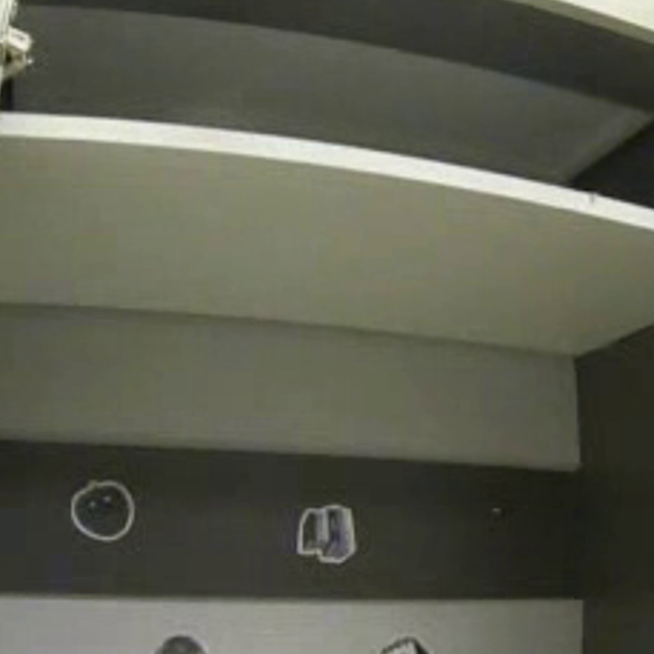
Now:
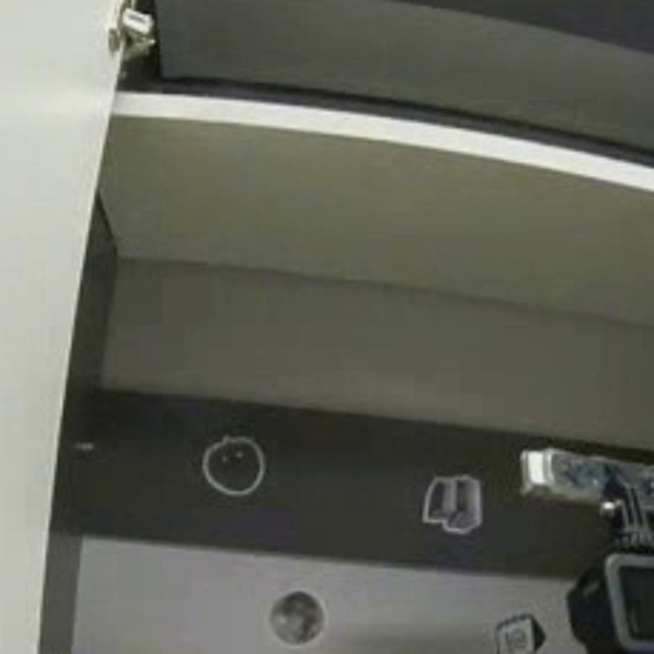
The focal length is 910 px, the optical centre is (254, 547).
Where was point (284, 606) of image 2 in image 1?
[165, 651]
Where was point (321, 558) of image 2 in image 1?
[199, 598]
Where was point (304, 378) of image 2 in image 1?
[164, 414]
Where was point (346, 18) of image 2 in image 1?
[203, 48]
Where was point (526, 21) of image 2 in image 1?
[382, 47]
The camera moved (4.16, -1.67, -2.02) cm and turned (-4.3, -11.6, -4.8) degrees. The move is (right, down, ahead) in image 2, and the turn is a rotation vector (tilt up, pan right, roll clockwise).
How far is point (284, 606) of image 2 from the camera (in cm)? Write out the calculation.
In image 1: (165, 651)
Lens distortion: too large to triangulate
Estimated depth ≈ 66.4 cm
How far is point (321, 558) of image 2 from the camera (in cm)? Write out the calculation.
In image 1: (199, 598)
Lens distortion: too large to triangulate
Estimated depth ≈ 66.4 cm
